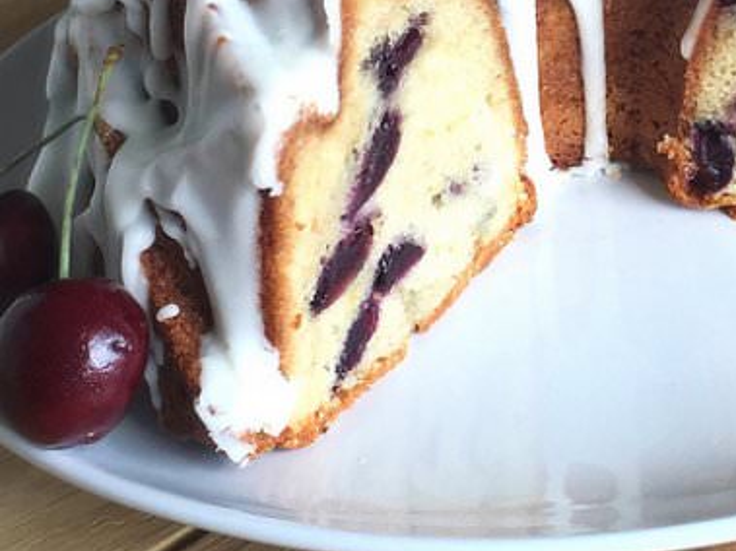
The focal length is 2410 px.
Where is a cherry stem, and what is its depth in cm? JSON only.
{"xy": [82, 156], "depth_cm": 38.9}
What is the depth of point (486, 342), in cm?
41.9
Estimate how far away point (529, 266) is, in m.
0.435
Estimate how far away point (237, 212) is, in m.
0.381
